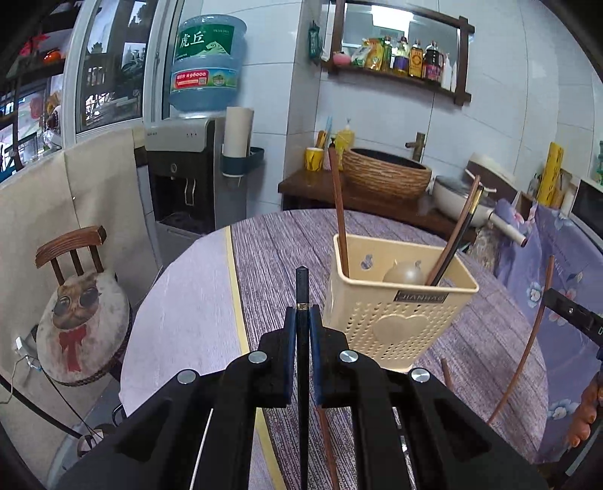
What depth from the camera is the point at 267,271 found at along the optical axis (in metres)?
0.399

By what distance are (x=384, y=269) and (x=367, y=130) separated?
105.0 cm

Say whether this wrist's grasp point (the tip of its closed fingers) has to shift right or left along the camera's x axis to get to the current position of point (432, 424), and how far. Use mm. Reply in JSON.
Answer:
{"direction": "right", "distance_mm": 35}

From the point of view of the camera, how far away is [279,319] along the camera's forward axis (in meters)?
0.316

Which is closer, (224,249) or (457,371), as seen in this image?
(457,371)

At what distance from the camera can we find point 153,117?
68.0cm

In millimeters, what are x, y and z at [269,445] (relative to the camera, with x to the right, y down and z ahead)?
(-33, 193, 171)

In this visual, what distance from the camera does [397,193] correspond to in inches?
30.57

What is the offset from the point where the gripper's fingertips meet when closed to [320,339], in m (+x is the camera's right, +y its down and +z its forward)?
(0.008, 0.000, -0.042)

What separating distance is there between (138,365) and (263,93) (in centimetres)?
91.0

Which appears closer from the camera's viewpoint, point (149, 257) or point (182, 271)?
point (182, 271)

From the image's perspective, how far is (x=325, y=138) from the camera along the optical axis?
1.059 meters

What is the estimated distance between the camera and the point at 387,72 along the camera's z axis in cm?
77.0

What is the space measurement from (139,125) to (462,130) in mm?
1486

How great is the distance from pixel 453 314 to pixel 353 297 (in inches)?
4.43

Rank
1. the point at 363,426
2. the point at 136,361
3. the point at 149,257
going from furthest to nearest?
the point at 149,257, the point at 136,361, the point at 363,426

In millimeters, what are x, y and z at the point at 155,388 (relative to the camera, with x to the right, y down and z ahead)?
(-172, 158, 196)

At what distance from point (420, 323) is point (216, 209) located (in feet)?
2.446

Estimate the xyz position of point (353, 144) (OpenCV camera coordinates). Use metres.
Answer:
(0.263, -0.560, 1.078)

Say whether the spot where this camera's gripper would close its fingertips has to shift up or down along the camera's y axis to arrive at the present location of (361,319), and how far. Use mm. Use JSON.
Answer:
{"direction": "down", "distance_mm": 23}

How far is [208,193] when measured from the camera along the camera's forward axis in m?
0.714

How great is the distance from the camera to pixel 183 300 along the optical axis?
0.318 metres

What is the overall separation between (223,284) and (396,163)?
992 millimetres

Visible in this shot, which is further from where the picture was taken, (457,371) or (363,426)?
(457,371)

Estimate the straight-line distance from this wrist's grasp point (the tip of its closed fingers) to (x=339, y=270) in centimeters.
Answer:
5.7

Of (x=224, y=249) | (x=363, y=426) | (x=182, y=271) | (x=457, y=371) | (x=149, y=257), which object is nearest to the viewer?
(x=363, y=426)

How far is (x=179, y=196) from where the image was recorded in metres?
0.772
